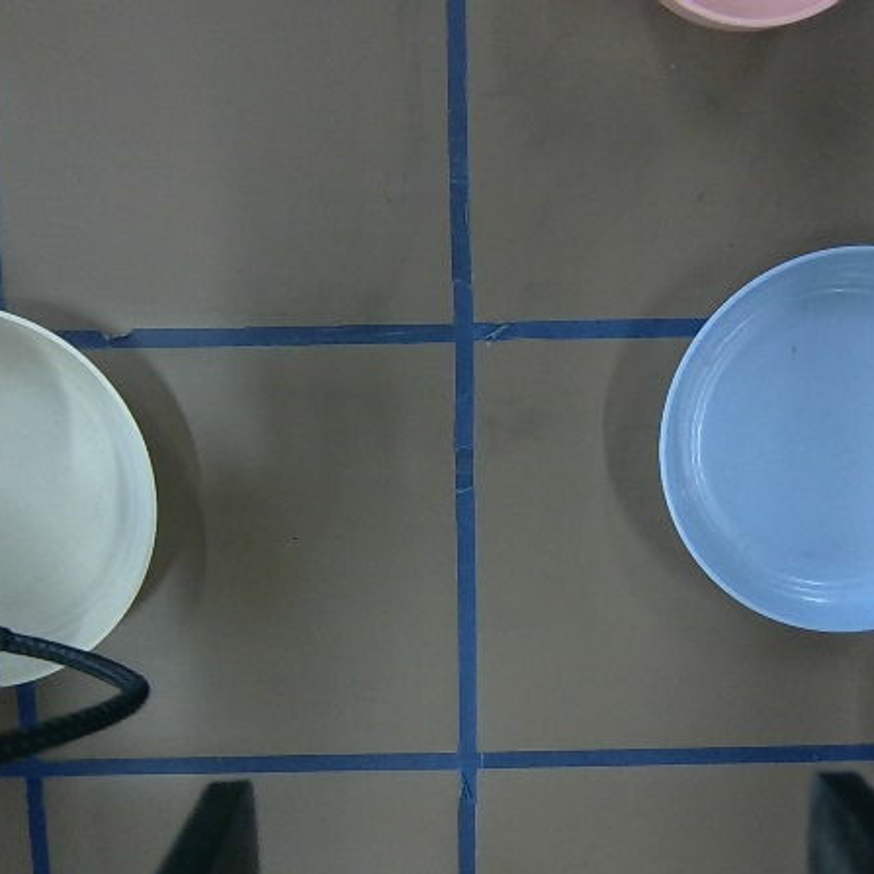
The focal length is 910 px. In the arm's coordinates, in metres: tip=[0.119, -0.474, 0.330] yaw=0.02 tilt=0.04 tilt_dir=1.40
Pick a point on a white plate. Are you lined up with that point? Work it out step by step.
White plate: pixel (0, 450)
Where the gripper would land: (479, 528)
Error right in the image: about -0.256 m
Error up in the image: about 0.049 m
Image right, in the arm's axes = (cos(yaw), sin(yaw)) = (cos(0.02), sin(0.02)) = (1.000, 0.020)
Image up, in the arm's axes = (-sin(yaw), cos(yaw)) = (-0.020, 1.000)
Move = error right * image right + error up * image up = -0.256 * (1.000, 0.020) + 0.049 * (-0.020, 1.000) = (-0.257, 0.044) m
Target = tip + move = (0.119, -0.474) + (-0.257, 0.044) = (-0.138, -0.430) m
Length of the move = sqrt((-0.257)^2 + 0.044^2) = 0.261 m
Lined up (within 0.02 m)? 0.261 >= 0.02, so no
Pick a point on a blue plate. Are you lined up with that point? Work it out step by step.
Blue plate: pixel (853, 431)
Where the gripper would land: (479, 528)
Error right in the image: about 0.202 m
Error up in the image: about 0.048 m
Image right, in the arm's axes = (cos(yaw), sin(yaw)) = (cos(0.02), sin(0.02)) = (1.000, 0.020)
Image up, in the arm's axes = (-sin(yaw), cos(yaw)) = (-0.020, 1.000)
Move = error right * image right + error up * image up = 0.202 * (1.000, 0.020) + 0.048 * (-0.020, 1.000) = (0.201, 0.052) m
Target = tip + move = (0.119, -0.474) + (0.201, 0.052) = (0.320, -0.422) m
Length of the move = sqrt(0.201^2 + 0.052^2) = 0.208 m
Lined up (within 0.02 m)? 0.208 >= 0.02, so no
